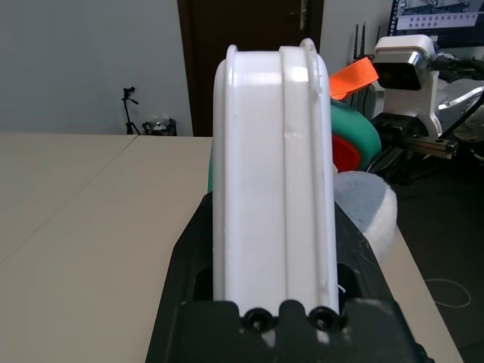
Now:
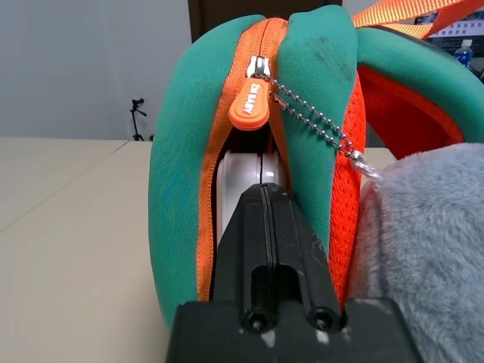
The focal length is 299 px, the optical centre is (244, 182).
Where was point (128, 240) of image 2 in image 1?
[160, 217]
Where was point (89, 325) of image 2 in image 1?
[148, 272]
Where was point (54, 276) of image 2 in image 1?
[113, 243]
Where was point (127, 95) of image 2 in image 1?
[117, 84]
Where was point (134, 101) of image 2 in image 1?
[125, 90]
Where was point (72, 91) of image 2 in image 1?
[66, 83]
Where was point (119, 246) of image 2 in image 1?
[154, 222]
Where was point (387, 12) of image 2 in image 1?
[328, 91]
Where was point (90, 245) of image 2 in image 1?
[132, 222]
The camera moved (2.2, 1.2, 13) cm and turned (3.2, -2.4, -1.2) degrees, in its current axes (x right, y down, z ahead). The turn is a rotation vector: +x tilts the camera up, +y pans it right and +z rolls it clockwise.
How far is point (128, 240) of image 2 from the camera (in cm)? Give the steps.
In image 1: (160, 217)
Lens distortion: small
Corrected for the turn = (160, 217) rotated by (-3.2, 2.4, 1.2) degrees = (172, 232)
Parallax in x = 172 - 128 = 44 px
Pixels from centre = 172 - 244 = -72 px
Depth = (focal length * move right - pixels from centre * move ahead) / parallax = (299 * 2.2 - (-72) * 13) / 44 = (657.8 - (-936)) / 44 = 1593.8 / 44 = 36.2 cm
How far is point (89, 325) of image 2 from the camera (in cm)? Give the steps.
In image 1: (148, 272)
Lens distortion: small
Corrected for the turn = (148, 272) rotated by (-3.2, 2.4, 1.2) degrees = (158, 287)
Parallax in x = 158 - 89 = 69 px
Pixels from centre = 158 - 244 = -86 px
Depth = (focal length * move right - pixels from centre * move ahead) / parallax = (299 * 2.2 - (-86) * 13) / 69 = (657.8 - (-1118)) / 69 = 1775.8 / 69 = 25.7 cm
